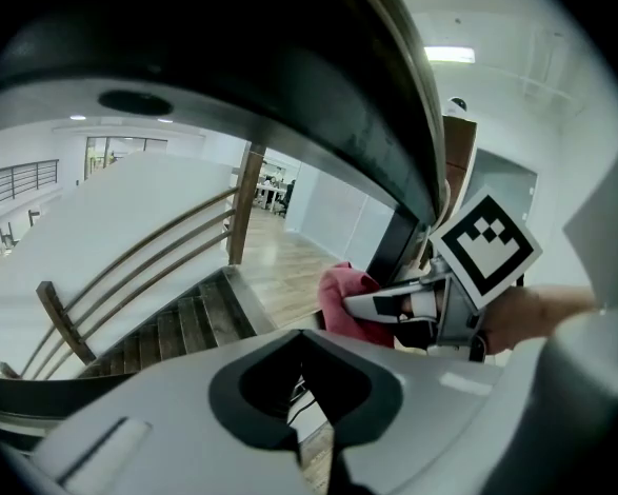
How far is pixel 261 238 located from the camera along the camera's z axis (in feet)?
7.941

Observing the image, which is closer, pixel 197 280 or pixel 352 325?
pixel 352 325

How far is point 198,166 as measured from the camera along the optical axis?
99.5 centimetres

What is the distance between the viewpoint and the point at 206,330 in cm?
101.8

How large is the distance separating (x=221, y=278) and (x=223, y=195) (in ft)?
2.433

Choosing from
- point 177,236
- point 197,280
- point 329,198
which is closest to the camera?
point 177,236

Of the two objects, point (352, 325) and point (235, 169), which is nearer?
point (352, 325)

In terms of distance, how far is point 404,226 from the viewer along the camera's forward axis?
210mm

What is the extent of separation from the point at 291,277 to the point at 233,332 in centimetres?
80.6

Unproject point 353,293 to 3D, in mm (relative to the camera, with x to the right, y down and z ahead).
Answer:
(54, 55, 184)

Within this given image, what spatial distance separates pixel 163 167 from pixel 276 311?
4.466ft

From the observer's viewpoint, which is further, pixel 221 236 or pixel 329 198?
pixel 329 198

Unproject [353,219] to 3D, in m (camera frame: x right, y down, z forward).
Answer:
(0.717, -0.455, 2.533)

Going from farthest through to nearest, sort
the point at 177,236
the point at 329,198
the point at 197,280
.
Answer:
the point at 329,198 > the point at 197,280 > the point at 177,236

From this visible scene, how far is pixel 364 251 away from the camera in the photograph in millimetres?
2401

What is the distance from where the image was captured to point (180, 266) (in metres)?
1.158

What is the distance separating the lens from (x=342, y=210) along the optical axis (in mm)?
2668

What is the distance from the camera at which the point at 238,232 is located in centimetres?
136.0

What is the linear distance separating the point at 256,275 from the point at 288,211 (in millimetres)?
1773

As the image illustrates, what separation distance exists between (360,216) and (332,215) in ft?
1.801

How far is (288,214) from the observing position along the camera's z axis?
298.2 centimetres

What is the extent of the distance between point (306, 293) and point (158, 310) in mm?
1458

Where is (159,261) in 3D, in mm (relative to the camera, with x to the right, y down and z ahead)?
(-1251, 107, 1022)
